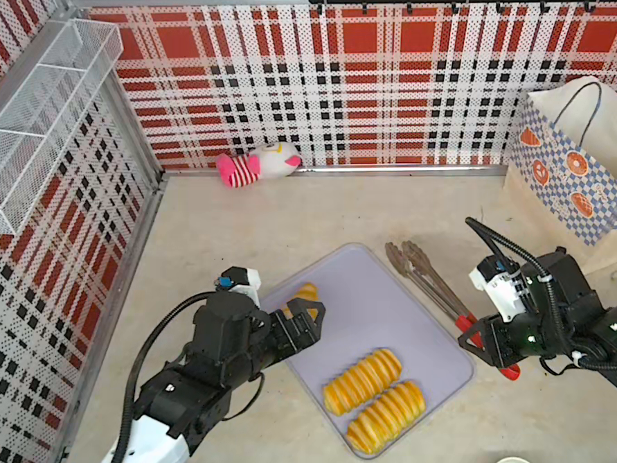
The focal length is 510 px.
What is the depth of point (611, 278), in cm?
103.4
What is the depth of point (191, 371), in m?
0.59
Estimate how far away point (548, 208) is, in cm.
102.4
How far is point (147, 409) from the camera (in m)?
0.53
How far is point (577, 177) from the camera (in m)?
0.92
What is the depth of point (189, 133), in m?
1.19
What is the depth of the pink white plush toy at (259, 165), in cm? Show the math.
True size ≈ 18.7 cm
Edge pixels: (218, 174), (300, 156)
Size in the image = sqrt((300 - 218)^2 + (174 - 156)^2) = 84 px
Depth = focal length * true size / size in the image = 510 * 18.7 / 84 = 113.5 cm
